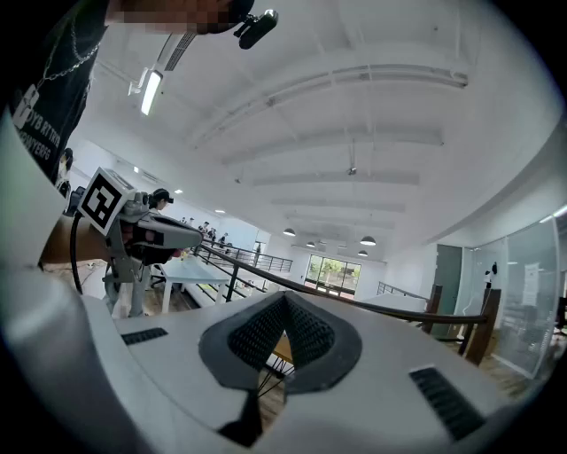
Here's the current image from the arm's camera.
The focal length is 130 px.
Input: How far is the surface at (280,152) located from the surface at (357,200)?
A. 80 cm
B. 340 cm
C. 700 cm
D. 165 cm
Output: B
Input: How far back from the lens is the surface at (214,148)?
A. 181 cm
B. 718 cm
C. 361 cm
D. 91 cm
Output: C
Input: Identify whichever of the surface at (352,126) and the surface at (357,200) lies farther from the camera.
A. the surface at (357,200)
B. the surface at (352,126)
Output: A
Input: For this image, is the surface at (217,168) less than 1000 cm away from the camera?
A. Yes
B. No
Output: A
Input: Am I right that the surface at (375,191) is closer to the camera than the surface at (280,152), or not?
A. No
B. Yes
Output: A
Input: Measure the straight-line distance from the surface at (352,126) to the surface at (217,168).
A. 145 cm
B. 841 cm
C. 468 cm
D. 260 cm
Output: C
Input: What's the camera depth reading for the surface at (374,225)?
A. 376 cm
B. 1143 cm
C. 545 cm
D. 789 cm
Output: C
